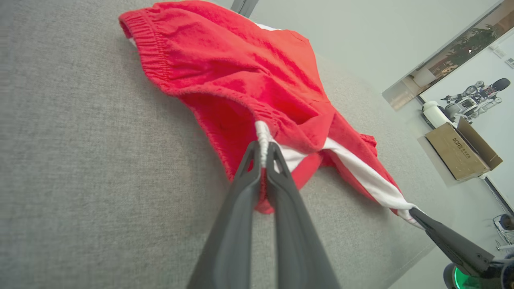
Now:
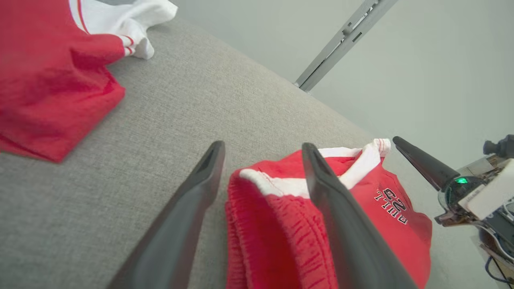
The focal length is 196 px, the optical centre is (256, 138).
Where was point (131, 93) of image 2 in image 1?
out of view
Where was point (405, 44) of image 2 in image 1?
out of view
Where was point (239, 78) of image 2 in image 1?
out of view
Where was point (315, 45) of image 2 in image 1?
out of view
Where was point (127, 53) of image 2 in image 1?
out of view
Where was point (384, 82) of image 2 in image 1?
out of view
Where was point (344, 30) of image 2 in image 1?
out of view
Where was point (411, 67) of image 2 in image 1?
out of view
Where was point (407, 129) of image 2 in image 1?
[351, 46]
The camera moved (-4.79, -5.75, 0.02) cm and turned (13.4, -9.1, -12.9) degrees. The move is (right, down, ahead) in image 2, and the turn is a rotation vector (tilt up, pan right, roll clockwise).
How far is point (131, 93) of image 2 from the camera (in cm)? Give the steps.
Match in image 1: out of view, so can't triangulate
Depth ≈ 16.4 cm
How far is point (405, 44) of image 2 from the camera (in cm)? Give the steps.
Match in image 1: out of view, so can't triangulate
Depth ≈ 63.6 cm
